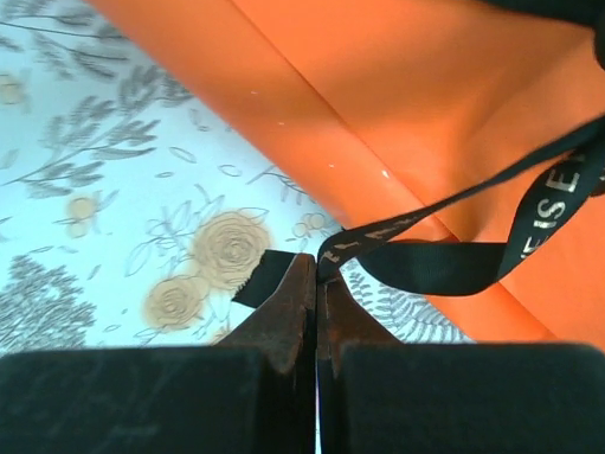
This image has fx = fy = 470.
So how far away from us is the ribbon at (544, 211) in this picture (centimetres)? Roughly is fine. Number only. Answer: 17
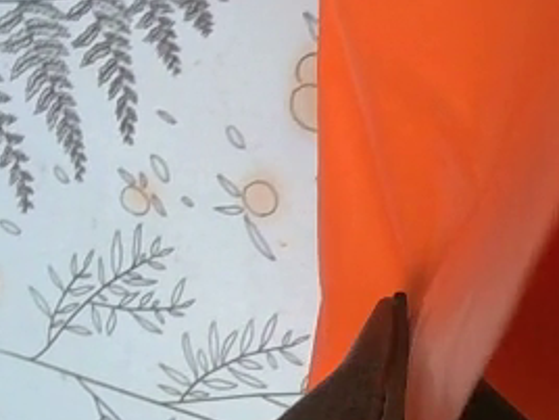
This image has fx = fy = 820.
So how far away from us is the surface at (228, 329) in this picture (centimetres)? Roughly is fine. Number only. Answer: 20
